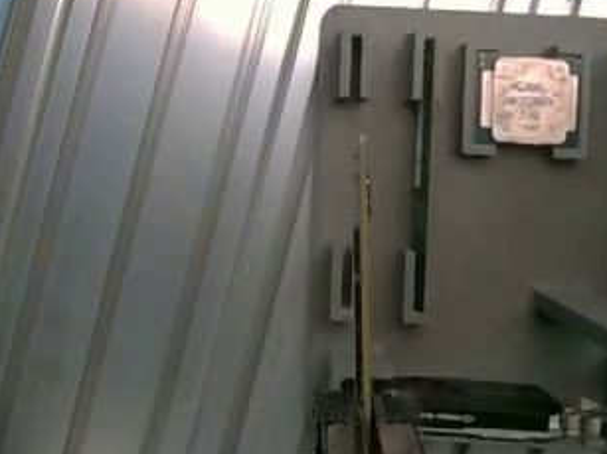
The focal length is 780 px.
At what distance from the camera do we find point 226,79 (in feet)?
1.323

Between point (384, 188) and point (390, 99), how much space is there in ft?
0.151

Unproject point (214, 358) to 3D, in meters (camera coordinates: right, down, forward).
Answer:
(-0.046, 0.068, 0.415)

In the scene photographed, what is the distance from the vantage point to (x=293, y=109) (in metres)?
0.405

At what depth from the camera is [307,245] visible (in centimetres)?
41.1

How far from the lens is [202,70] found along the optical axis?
1.320 ft

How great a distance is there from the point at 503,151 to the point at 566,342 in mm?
106

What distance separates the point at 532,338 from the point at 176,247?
0.191 m

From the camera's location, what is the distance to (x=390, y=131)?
1.314 feet

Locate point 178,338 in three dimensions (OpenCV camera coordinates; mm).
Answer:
(-65, 57, 413)

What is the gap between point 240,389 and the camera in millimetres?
417

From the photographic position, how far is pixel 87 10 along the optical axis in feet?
1.305

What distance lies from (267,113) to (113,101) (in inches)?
3.17

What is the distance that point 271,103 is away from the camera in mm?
405

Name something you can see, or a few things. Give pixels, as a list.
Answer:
- ram [366,245]
